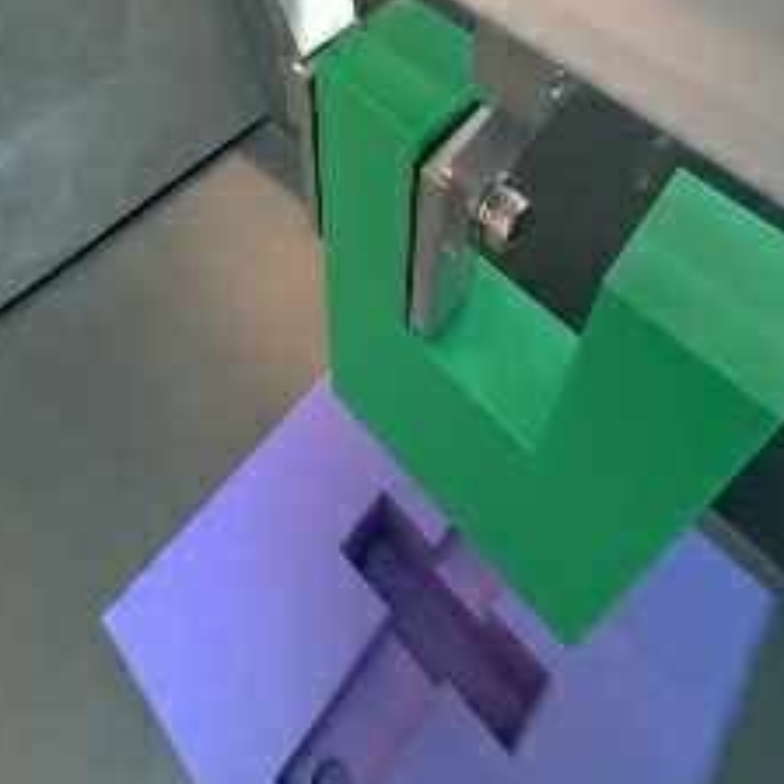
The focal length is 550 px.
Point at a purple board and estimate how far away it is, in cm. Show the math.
Pixel: (320, 631)
Endpoints: (167, 553), (708, 774)
Apparent span = sqrt((708 - 167)**2 + (774 - 553)**2) = 584 px
True span ~ 25.4 cm
Depth = focal length * true span / apparent span = 550 * 25.4 / 584 = 23.9 cm
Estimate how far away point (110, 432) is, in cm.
36.7
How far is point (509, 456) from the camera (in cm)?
14.2
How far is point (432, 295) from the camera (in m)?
0.136
